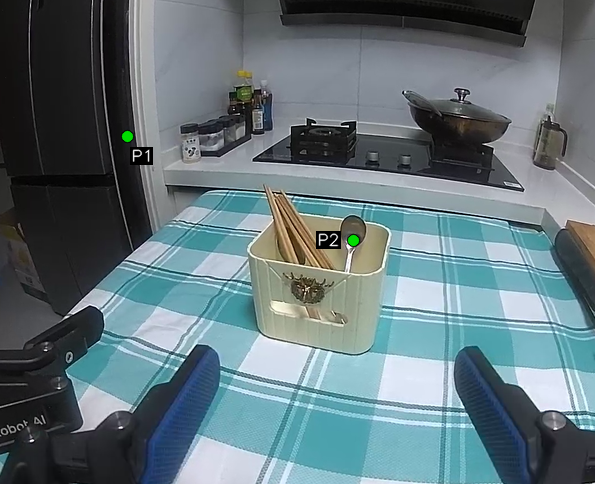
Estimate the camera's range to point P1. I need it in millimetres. 834 mm.
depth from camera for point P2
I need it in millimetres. 460 mm.
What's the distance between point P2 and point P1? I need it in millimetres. 716 mm.
